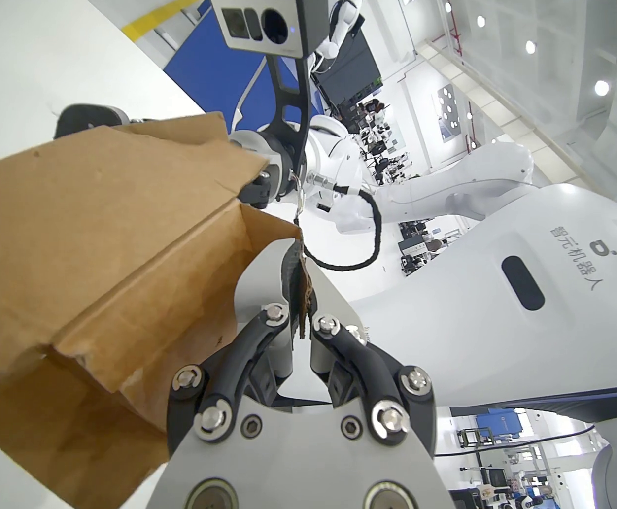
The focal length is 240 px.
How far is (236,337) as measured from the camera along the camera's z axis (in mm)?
78

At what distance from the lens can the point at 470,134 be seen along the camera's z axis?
20.066 ft

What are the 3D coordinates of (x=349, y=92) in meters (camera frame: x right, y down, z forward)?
(0.806, -3.217, 4.704)

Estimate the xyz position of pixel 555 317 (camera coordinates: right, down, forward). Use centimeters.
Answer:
(25.6, 6.4, 23.1)

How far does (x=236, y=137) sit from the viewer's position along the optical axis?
0.18m

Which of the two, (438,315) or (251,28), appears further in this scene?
(438,315)

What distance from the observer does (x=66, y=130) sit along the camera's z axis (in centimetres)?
12.8

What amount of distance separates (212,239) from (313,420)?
83 mm

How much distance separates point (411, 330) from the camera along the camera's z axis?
35.5cm

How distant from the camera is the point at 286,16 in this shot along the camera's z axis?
0.12 m

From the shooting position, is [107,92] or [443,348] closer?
[443,348]

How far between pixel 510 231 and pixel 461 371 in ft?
0.62

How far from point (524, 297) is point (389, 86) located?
24.413ft

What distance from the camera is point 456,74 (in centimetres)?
590.5

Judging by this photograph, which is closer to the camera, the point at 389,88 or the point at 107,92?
the point at 107,92

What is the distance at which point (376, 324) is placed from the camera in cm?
39.8

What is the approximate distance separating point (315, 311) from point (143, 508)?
0.33 metres
